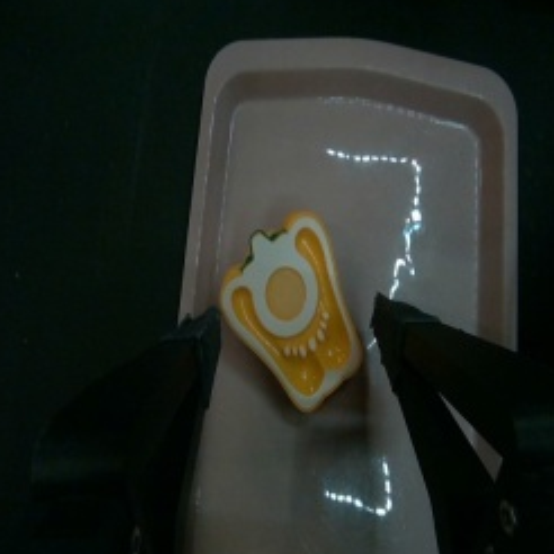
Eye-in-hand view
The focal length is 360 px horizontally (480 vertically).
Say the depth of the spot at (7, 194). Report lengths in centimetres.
19.1 centimetres.
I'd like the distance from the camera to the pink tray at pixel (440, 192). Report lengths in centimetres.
18.4 centimetres.
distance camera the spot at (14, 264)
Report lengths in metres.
0.185 metres.
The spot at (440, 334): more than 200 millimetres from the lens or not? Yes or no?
No.
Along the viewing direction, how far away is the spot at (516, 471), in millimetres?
71 millimetres.
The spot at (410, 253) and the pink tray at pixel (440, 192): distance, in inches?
1.2 inches.
